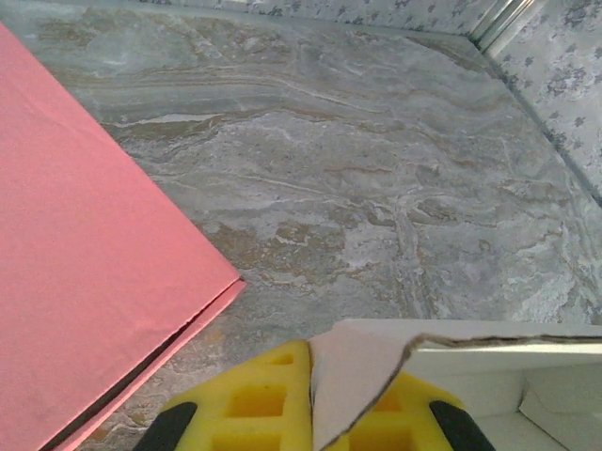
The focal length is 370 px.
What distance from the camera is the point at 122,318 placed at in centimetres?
15.0

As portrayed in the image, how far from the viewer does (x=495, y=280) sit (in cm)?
29.8

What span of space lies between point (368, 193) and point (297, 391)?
233mm

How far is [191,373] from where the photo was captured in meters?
0.179

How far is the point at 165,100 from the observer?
25.2 centimetres

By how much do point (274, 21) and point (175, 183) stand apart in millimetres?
217

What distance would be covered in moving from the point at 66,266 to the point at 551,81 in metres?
0.629

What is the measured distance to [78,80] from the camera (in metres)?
0.232

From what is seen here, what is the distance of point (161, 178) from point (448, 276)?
21.4 cm

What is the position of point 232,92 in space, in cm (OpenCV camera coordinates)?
(-5.6, -10.2, 28.1)

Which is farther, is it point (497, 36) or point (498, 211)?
point (497, 36)

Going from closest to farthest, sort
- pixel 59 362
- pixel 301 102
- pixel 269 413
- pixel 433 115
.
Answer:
pixel 269 413 < pixel 59 362 < pixel 301 102 < pixel 433 115

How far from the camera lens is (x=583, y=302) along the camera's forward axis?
332 millimetres

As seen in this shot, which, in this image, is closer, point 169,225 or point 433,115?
point 169,225

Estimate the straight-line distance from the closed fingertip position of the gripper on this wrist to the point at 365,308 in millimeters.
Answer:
150

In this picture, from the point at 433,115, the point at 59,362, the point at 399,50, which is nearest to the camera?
the point at 59,362

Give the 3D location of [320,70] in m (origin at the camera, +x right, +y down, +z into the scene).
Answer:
(0.014, -0.143, 0.340)

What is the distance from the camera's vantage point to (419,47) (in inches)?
17.47

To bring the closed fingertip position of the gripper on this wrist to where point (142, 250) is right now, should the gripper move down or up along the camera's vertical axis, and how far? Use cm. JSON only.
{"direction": "up", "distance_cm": 2.4}

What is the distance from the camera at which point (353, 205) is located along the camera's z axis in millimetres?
275

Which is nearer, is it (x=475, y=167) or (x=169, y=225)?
(x=169, y=225)

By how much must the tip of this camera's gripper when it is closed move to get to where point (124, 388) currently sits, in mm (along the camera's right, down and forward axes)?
(-71, 28, 48)

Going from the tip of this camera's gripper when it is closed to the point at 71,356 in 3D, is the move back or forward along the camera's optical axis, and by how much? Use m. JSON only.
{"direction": "forward", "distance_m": 0.044}

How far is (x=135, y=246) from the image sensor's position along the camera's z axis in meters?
0.166

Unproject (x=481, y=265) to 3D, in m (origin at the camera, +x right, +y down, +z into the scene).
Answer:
(0.143, 0.032, 0.300)

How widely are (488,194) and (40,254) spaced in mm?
351

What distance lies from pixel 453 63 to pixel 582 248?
0.859 ft
